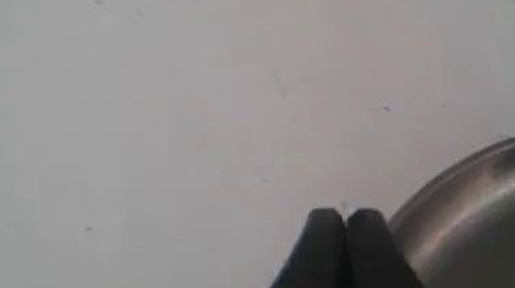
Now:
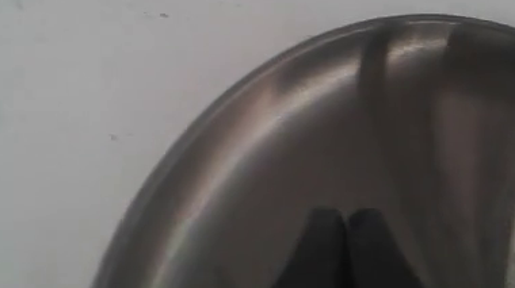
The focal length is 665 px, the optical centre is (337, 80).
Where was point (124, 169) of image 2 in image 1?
hidden
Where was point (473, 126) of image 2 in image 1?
out of view
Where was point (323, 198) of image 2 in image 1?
[506, 280]
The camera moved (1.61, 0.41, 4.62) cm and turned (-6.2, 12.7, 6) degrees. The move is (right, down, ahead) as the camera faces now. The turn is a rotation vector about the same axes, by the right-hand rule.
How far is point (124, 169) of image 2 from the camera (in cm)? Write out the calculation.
Same point in image 1: hidden, so can't triangulate
Depth ≈ 19.7 cm
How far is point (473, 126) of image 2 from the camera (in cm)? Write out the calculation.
Same point in image 1: out of view, so can't triangulate
Depth ≈ 24.5 cm
